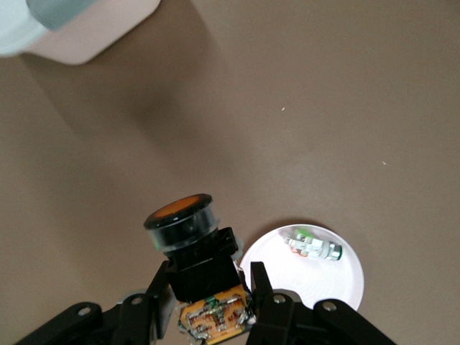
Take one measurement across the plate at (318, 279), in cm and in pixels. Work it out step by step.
Real size: about 17.2 cm
Edge pixels: (251, 246), (364, 283)
Apparent size = sqrt((364 - 251)^2 + (283 - 246)^2) = 119 px
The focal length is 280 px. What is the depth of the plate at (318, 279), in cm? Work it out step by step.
Depth = focal length * real size / apparent size = 280 * 17.2 / 119 = 40.5 cm
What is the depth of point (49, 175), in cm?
43.2
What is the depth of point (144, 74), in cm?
40.9
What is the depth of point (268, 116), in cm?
40.6
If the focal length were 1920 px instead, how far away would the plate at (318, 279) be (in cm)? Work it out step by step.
Depth = focal length * real size / apparent size = 1920 * 17.2 / 119 = 277.5 cm
